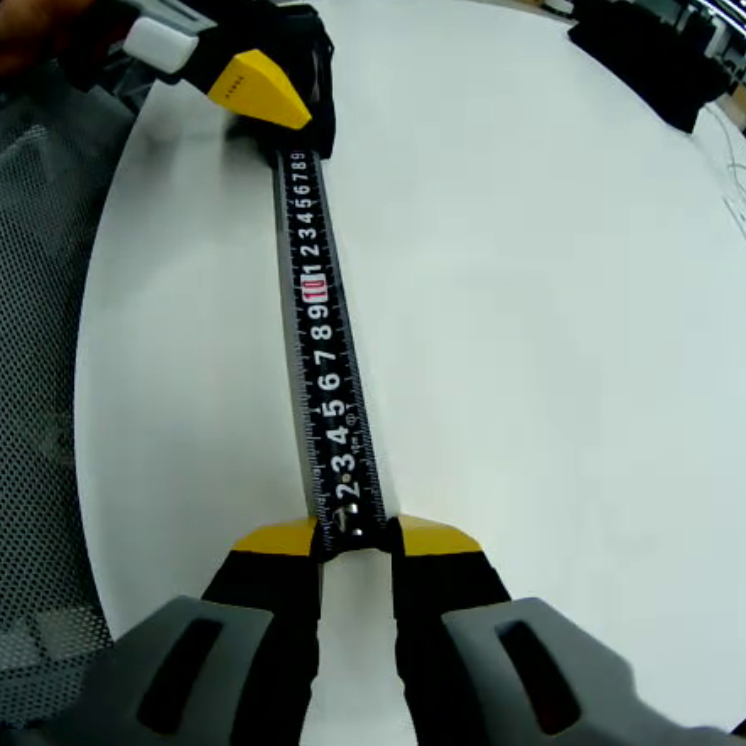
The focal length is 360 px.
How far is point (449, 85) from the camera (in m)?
0.216
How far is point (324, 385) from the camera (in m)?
0.129
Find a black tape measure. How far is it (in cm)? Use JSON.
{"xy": [345, 488], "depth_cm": 11.7}
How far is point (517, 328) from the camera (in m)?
0.149
